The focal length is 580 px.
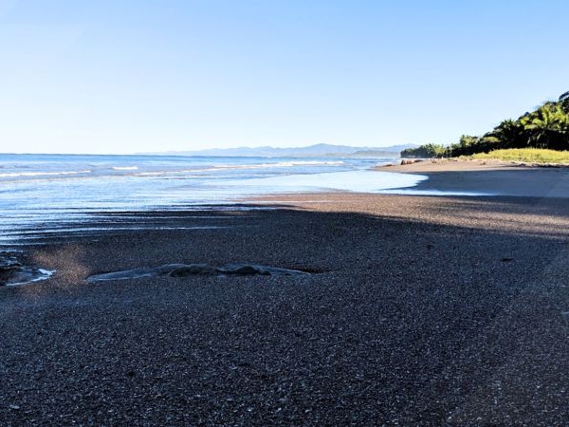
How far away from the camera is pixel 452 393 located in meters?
2.86

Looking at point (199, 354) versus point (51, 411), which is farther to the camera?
point (199, 354)

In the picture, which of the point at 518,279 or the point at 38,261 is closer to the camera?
the point at 518,279

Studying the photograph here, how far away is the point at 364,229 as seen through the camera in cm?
906

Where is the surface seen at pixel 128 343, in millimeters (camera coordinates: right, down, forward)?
(-969, 811, 3532)

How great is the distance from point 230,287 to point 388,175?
30190mm

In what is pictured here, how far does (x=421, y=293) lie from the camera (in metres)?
4.78

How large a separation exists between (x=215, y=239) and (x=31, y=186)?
1702 cm

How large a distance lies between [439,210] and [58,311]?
30.7ft

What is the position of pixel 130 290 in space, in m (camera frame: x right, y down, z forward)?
(-1.34, 0.67, 4.96)

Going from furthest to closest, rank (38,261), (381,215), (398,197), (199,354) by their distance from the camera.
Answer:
(398,197)
(381,215)
(38,261)
(199,354)

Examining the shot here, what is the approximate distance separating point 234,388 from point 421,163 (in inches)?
2003

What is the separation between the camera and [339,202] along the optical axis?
14.5 m

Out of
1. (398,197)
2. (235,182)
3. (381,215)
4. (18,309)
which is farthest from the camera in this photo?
(235,182)

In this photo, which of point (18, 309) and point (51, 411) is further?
point (18, 309)

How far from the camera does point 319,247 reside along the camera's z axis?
741cm

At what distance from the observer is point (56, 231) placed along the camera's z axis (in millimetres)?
9140

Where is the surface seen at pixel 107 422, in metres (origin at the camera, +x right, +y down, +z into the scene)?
(-0.78, 0.93, 2.51)

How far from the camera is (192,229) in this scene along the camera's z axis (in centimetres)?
926

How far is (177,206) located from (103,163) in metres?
63.3

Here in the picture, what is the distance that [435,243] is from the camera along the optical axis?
24.7ft

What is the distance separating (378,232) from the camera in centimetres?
863

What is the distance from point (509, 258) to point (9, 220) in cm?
872
